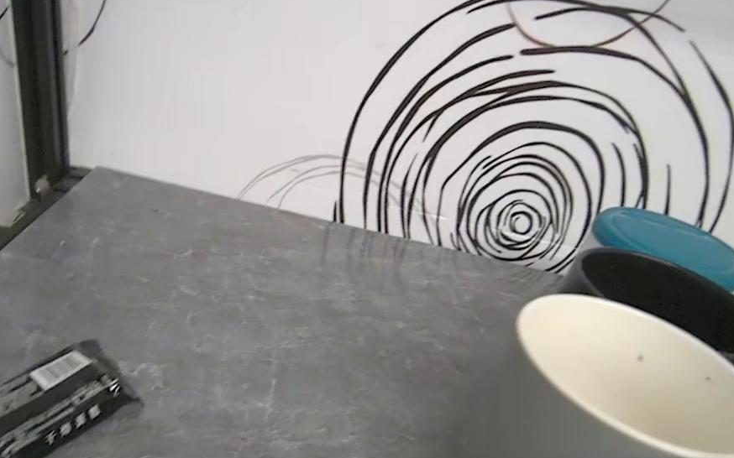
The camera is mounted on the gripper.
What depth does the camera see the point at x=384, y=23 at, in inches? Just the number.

19.6

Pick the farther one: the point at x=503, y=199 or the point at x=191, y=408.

point at x=503, y=199

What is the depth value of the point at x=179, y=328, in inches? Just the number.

12.7

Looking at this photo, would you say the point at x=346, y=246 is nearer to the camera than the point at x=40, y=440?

No.

